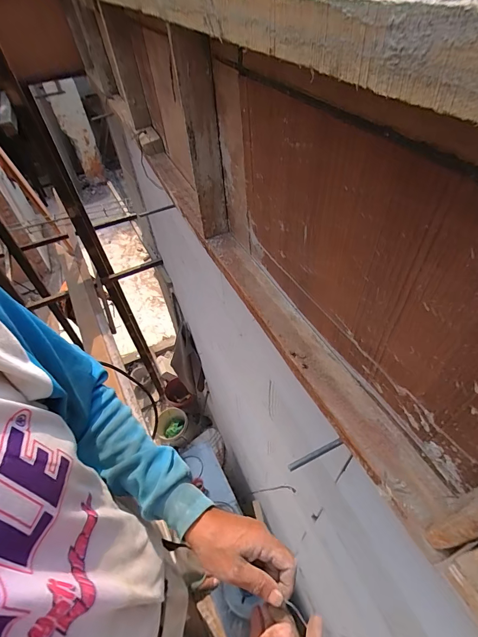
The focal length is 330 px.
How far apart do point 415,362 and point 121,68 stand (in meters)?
1.09

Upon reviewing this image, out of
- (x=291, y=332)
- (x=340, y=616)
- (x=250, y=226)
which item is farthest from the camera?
(x=340, y=616)

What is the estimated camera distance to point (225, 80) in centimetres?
46.5

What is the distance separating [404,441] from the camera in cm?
38.8

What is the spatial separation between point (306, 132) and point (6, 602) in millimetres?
440

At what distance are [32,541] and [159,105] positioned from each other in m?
0.95

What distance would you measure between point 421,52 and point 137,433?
0.44 m

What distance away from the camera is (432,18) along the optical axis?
0.463 ft

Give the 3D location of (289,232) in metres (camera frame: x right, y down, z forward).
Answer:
(0.068, -0.117, 0.449)

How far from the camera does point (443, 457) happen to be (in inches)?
13.46

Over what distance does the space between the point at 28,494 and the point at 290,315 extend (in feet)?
1.28

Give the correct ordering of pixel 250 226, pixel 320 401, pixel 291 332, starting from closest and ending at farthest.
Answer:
pixel 320 401 → pixel 291 332 → pixel 250 226

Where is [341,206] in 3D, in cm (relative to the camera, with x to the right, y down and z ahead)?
(10.3, -11.2, 33.3)

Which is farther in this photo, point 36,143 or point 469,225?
point 36,143

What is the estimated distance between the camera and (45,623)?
23.6 centimetres

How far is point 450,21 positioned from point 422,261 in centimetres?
16.3

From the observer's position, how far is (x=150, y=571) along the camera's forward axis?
373 mm

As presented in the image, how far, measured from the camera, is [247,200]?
53.7 centimetres

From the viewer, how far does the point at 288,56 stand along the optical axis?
0.783 ft

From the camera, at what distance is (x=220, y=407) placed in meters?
2.64

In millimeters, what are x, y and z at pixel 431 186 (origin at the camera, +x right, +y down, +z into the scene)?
(137, -94, 236)
